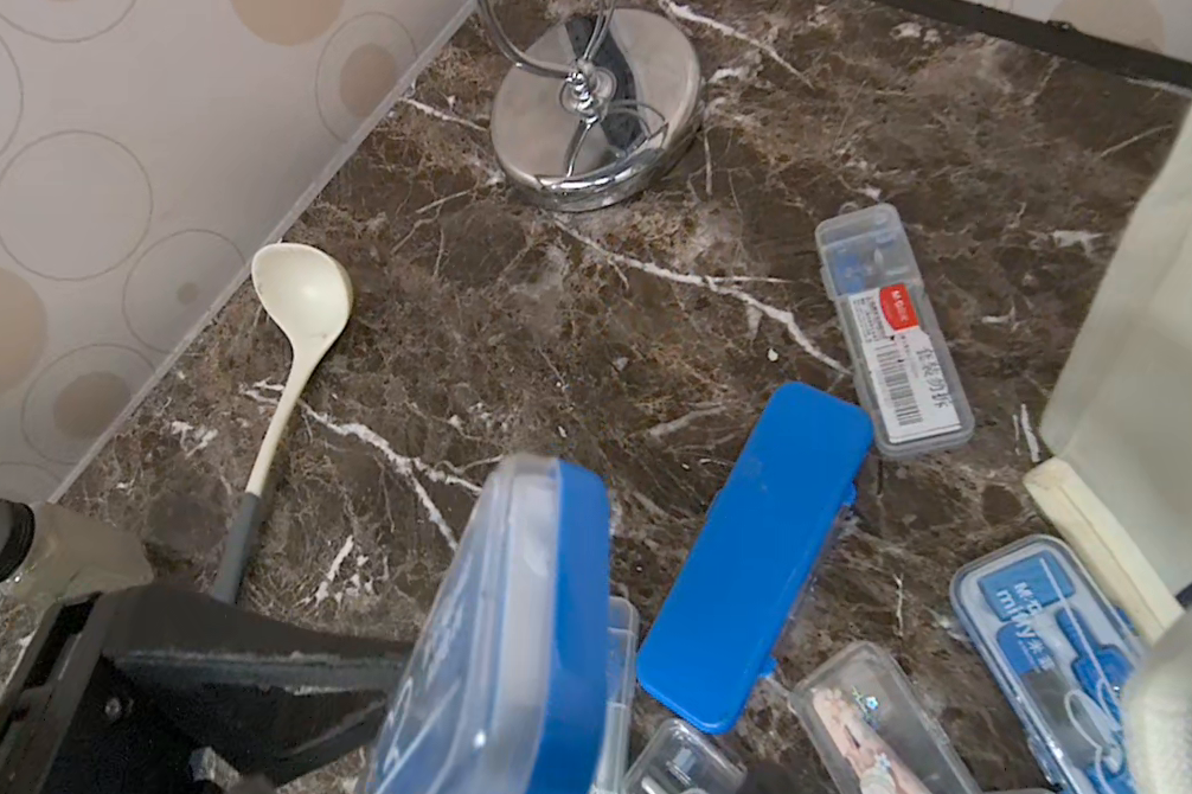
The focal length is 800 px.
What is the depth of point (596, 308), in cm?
47.6
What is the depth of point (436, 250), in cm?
54.2
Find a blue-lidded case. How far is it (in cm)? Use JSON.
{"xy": [488, 742], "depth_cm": 9.2}
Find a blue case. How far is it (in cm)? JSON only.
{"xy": [773, 516], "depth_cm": 37.5}
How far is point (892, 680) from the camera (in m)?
0.319
